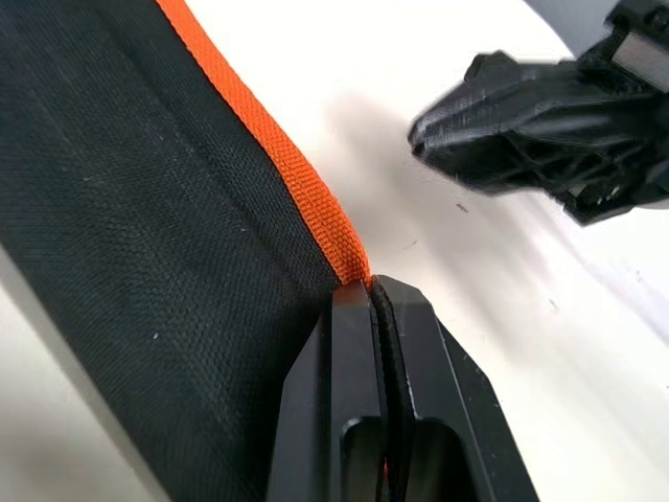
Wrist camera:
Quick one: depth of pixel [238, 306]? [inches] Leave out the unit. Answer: 3.4
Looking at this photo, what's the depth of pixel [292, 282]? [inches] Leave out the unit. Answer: 3.7
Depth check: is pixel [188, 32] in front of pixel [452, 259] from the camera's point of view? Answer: yes
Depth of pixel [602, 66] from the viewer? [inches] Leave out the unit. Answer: 4.4
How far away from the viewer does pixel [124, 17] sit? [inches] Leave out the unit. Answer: 4.3
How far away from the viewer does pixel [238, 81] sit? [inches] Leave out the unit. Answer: 4.4
